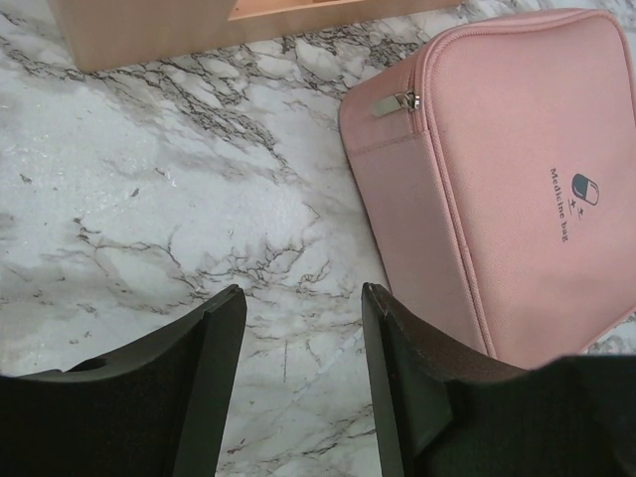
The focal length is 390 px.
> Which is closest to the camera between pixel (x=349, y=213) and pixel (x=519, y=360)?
pixel (x=519, y=360)
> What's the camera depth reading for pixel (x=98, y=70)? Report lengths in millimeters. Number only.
225
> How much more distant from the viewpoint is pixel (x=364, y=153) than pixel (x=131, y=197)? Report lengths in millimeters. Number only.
44
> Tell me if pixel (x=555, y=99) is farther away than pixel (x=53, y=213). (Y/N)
Y
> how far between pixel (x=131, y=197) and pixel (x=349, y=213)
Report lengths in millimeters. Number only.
156
